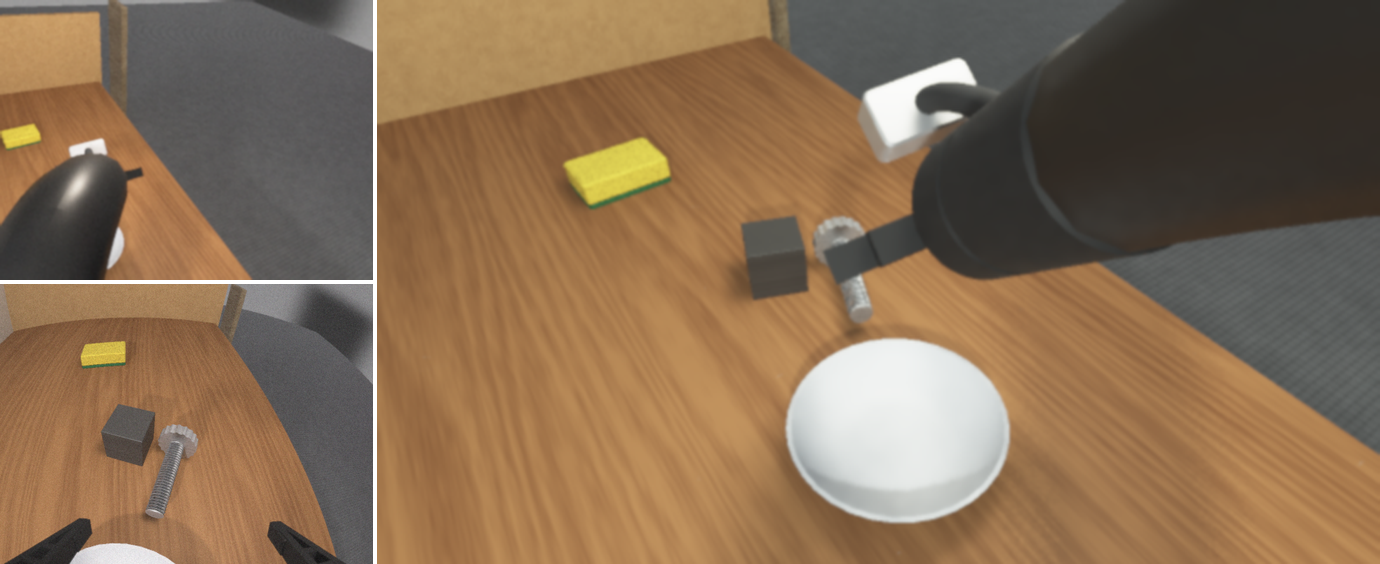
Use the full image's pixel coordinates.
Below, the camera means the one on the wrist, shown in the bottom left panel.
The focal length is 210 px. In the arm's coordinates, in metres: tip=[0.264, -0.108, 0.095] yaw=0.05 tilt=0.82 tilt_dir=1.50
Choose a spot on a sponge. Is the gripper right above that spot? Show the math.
Sponge: at (103, 355)
Going straight down, the gripper lands at: (165, 558)
Gap right in the picture ~ -0.140 m
Gap up in the picture ~ 0.334 m
Picture right, in the arm's axes = (cos(yaw), sin(yaw)) = (cos(0.05), sin(0.05)) = (0.999, 0.050)
Picture up, in the arm's axes = (-sin(yaw), cos(yaw)) = (-0.050, 0.999)
Move = gap right * picture right + gap up * picture up = -0.140 * (0.999, 0.050) + 0.334 * (-0.050, 0.999) = (-0.157, 0.327) m
New position = tip + move = (0.264, -0.108) + (-0.157, 0.327) = (0.107, 0.219) m
Length of the move = sqrt((-0.157)**2 + 0.327**2) = 0.363 m
Lined up (within 0.02 m)? 0.363 >= 0.02, so no
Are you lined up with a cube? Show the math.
Cube: at (128, 434)
Going straight down, the gripper lands at: (165, 558)
Gap right in the picture ~ -0.047 m
Gap up in the picture ~ 0.122 m
Picture right, in the arm's axes = (cos(yaw), sin(yaw)) = (cos(0.05), sin(0.05)) = (0.999, 0.050)
Picture up, in the arm's axes = (-sin(yaw), cos(yaw)) = (-0.050, 0.999)
Move = gap right * picture right + gap up * picture up = -0.047 * (0.999, 0.050) + 0.122 * (-0.050, 0.999) = (-0.053, 0.120) m
New position = tip + move = (0.264, -0.108) + (-0.053, 0.120) = (0.211, 0.012) m
Length of the move = sqrt((-0.053)**2 + 0.120**2) = 0.131 m
Lined up (within 0.02 m)? 0.131 >= 0.02, so no
